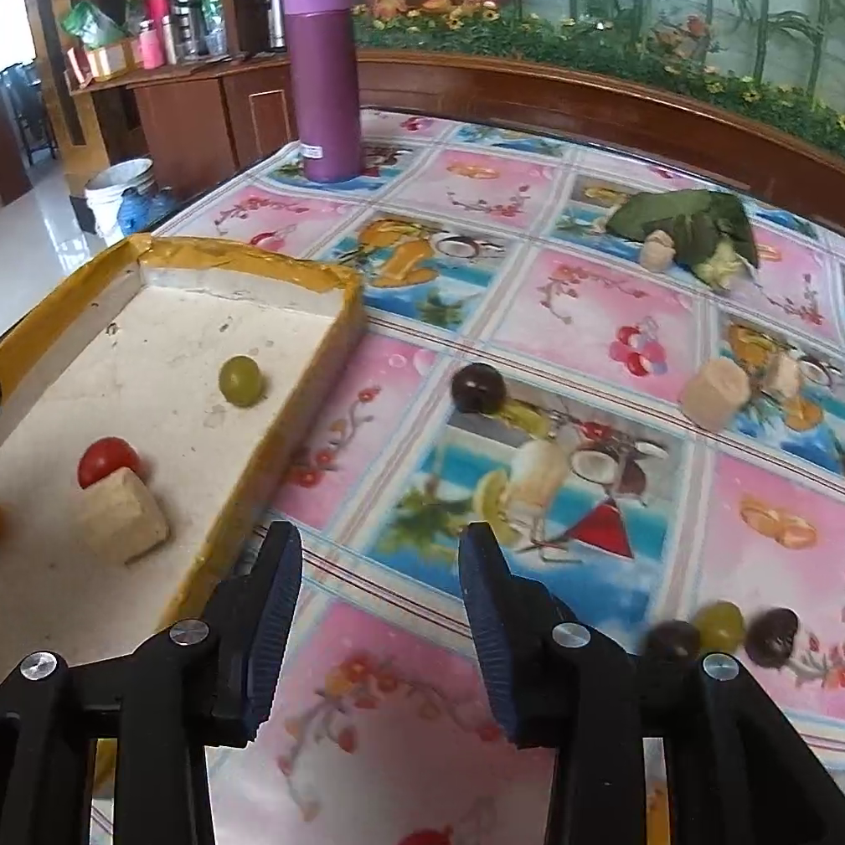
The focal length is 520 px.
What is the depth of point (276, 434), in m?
0.210
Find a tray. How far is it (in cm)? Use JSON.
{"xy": [125, 347], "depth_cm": 30.7}
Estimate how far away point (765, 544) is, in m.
0.191
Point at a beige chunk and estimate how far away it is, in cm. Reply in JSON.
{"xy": [125, 522], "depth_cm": 18.9}
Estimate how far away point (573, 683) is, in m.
0.066
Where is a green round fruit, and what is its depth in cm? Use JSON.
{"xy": [241, 378], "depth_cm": 26.0}
